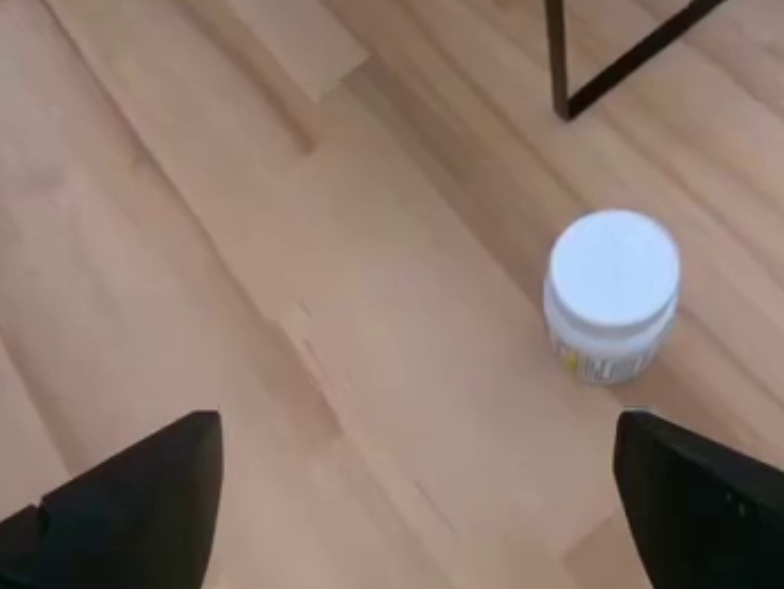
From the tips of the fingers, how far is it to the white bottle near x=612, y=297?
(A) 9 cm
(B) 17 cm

B

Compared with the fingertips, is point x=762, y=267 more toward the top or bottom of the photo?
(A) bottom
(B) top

B

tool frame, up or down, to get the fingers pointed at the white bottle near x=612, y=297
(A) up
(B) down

B

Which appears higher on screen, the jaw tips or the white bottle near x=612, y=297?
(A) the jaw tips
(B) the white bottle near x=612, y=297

B

